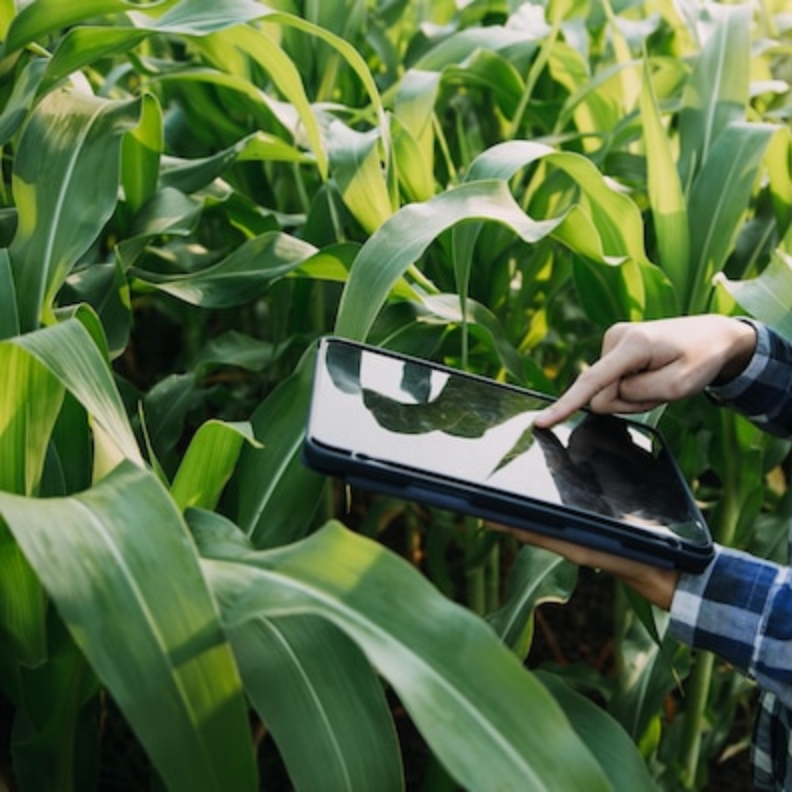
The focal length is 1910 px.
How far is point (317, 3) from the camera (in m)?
1.838
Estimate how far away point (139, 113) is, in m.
1.485
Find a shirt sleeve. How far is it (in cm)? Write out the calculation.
Position in the image: (771, 385)
Opposite edges: (769, 431), (771, 329)
Size in the image = √((771 - 769)² + (431 - 329)²) = 102 px
Actual size ≈ 7.8 cm
Depth = focal length × actual size / size in the image = 1910 × 7.8 / 102 = 146.1 cm
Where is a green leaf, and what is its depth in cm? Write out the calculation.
Position in the image: (667, 197)
Opposite edges: (645, 65), (685, 305)
Size in the image = √((685 - 645)² + (305 - 65)²) = 243 px
Actual size ≈ 20.8 cm
Depth = focal length × actual size / size in the image = 1910 × 20.8 / 243 = 163.5 cm
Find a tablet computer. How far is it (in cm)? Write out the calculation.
Position in the image: (499, 455)
Opposite edges: (315, 395), (707, 527)
Size in the image = √((707 - 315)² + (527 - 395)²) = 414 px
Actual size ≈ 26.6 cm
Depth = focal length × actual size / size in the image = 1910 × 26.6 / 414 = 122.7 cm
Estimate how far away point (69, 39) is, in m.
1.454
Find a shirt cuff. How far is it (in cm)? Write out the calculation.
Position in the image: (725, 607)
Opposite edges: (705, 649), (749, 555)
Size in the image = √((749 - 705)² + (649 - 555)²) = 104 px
Actual size ≈ 6.7 cm
Depth = focal length × actual size / size in the image = 1910 × 6.7 / 104 = 123.0 cm
